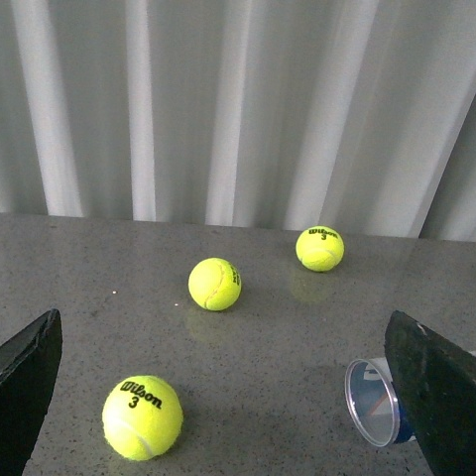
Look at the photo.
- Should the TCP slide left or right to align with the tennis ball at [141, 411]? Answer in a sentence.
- Compared with the jaws, the tennis ball at [141, 411] is off to the left.
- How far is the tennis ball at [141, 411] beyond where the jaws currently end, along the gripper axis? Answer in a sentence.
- For the fingertips to be even with the tennis ball at [141, 411], the arm must advance 13 cm.
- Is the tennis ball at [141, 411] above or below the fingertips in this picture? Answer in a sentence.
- The tennis ball at [141, 411] appears below the fingertips in the picture.
